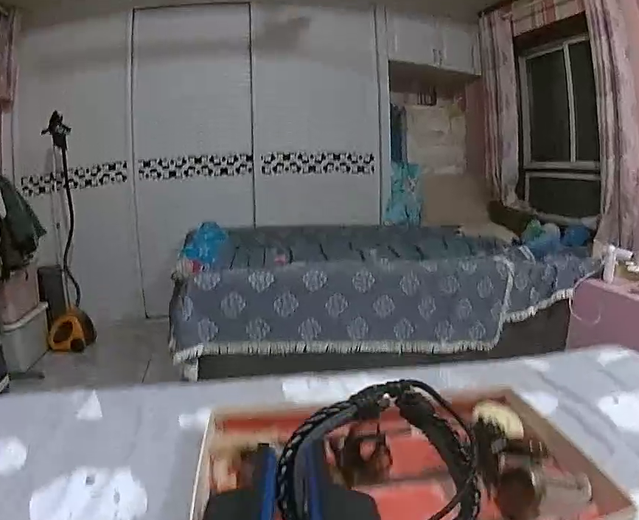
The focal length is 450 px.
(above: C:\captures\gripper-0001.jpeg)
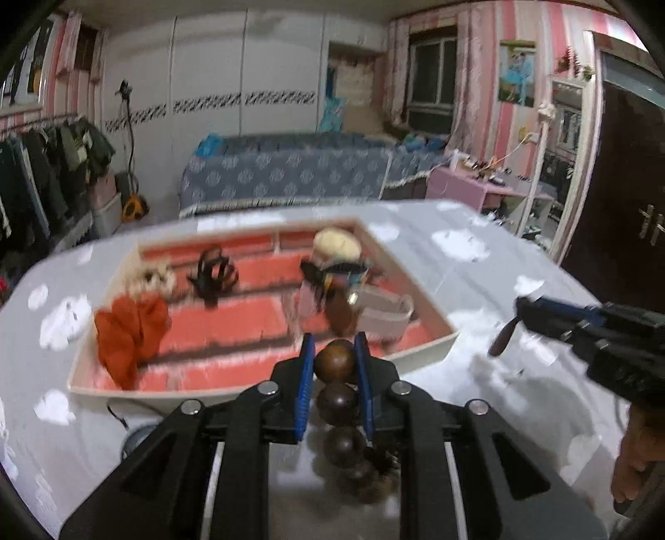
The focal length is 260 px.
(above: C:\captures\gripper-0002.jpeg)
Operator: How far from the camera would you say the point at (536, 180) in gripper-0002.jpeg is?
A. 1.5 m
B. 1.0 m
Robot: A
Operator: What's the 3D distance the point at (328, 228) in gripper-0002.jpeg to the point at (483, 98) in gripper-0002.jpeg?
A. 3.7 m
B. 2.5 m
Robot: B
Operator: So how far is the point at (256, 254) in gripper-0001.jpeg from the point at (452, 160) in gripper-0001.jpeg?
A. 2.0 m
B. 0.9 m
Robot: A
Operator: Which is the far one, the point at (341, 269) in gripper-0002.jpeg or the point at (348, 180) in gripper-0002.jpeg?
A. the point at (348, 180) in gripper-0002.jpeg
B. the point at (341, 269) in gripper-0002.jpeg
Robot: A
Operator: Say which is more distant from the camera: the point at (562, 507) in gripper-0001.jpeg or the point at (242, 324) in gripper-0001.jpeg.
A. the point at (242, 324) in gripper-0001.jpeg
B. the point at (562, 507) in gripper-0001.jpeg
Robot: A
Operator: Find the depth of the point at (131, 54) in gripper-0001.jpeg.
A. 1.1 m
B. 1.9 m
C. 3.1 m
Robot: C
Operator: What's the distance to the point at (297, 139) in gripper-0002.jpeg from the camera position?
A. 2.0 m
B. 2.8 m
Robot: B
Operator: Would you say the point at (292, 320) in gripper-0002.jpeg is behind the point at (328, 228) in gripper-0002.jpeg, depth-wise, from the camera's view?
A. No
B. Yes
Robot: A
